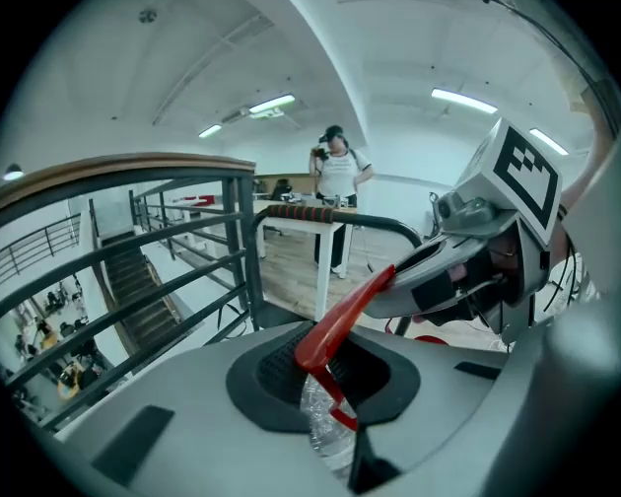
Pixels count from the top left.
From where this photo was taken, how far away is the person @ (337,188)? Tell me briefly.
I'd say 141 cm.
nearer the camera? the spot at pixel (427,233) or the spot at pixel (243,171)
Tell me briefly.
Closer: the spot at pixel (243,171)
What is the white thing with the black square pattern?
It is a box-shaped block carrying a black-and-white fiducial marker, used for visual tracking.
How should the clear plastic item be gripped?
Grip it gently, since thin clear plastic can crush or slip if squeezed too hard.
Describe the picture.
A fisheye view shows a red-tipped gripper by a clear plastic item on a grey surface, with a metal railing, stairs and a person standing near a table in a white room behind.
